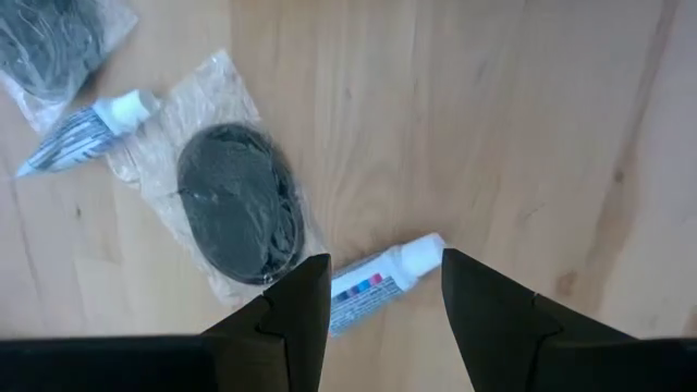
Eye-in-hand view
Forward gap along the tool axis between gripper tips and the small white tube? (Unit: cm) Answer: 6.4 cm
